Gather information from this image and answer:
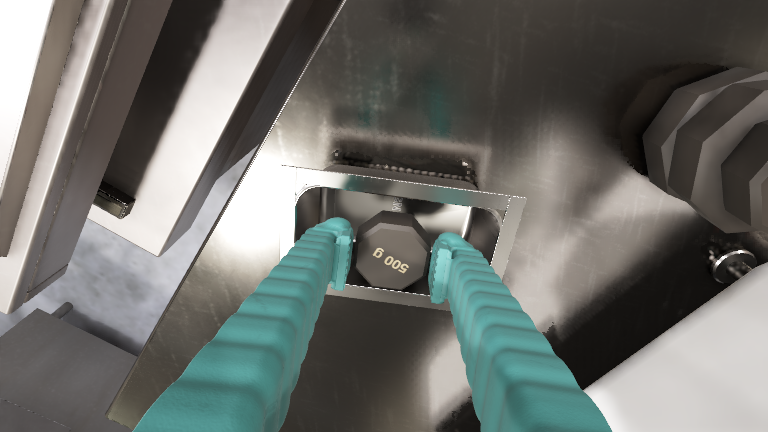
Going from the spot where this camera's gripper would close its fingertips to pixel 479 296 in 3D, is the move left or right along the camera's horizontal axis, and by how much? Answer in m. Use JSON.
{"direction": "right", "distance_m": 0.038}

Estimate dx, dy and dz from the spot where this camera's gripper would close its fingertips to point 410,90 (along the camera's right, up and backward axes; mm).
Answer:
(16, 131, -19)

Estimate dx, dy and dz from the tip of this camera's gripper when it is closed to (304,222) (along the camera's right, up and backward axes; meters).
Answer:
(-0.069, 0.026, -0.026)

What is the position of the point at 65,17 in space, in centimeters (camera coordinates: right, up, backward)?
(-27.1, 16.9, -34.4)

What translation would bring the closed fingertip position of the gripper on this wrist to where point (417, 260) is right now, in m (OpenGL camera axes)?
(0.019, -0.001, 0.006)

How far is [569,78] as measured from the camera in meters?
0.31

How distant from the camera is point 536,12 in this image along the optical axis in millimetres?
291

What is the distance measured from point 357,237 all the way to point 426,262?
2.11 inches

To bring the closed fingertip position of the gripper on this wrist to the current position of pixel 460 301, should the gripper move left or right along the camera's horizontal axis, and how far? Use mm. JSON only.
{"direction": "right", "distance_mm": 35}

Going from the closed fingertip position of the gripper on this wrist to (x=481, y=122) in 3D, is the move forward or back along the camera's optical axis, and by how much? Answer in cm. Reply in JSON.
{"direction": "forward", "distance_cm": 2.7}

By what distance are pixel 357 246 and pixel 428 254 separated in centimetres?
5.2

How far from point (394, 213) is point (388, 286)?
56mm

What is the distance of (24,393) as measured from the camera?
1.47m

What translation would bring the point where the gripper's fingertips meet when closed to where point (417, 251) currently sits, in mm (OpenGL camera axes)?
(19, 6, 9)

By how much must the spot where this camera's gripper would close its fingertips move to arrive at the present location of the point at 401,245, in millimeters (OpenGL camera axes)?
(7, 10, 11)

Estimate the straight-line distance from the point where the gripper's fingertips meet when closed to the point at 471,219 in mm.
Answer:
99

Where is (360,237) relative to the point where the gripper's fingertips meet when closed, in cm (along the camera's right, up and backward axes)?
(-2.2, 1.6, 0.9)

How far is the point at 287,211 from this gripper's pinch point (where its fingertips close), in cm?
8.5

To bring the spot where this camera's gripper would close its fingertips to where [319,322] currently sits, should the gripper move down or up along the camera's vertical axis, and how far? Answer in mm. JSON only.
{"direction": "down", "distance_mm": 82}

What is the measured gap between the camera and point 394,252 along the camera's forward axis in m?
0.29
